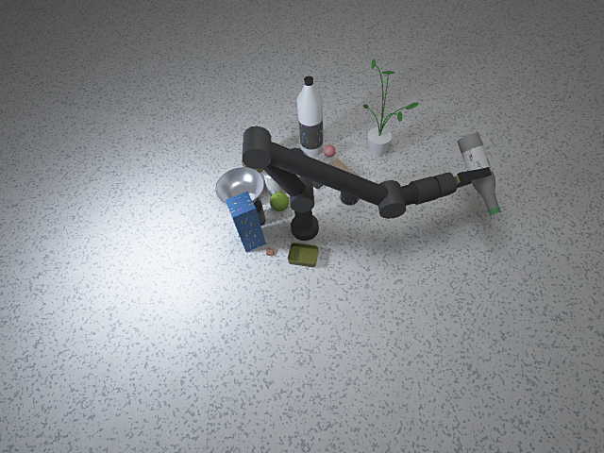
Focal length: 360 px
- distance from the box at (245, 221) to the bowl at (239, 183) in m?
- 0.33 metres.
- How far away does the tray at (303, 255) sit from the point where this was shot in m?
- 1.16 metres.
- At what distance from the camera does the bottle at (479, 161) appear in m?
- 1.00 metres.
- What's the as-the-crow-flies distance from the tray at (303, 255) to the spot at pixel (343, 217) in m?
- 0.20 metres.
